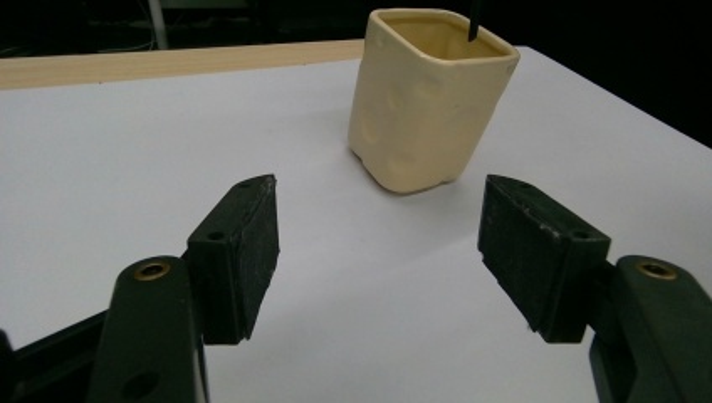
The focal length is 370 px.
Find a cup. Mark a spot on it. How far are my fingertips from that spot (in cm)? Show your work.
Where the fingertips would meet: pixel (388, 208), depth ≈ 11.2 cm
Cup: pixel (434, 76), depth ≈ 20.8 cm
Forward = object depth - fingertip depth = 20.8 - 11.2 = 9.6 cm
Right of the fingertips ≈ 3.5 cm
Down from the fingertips ≈ -7.4 cm
Straight-line distance = √(forward² + right² + down²) = √(9.6² + 3.5² + (-7.4)²) = 12.6 cm
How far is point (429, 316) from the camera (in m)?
0.214
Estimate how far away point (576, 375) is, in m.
0.203
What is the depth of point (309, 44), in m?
0.504
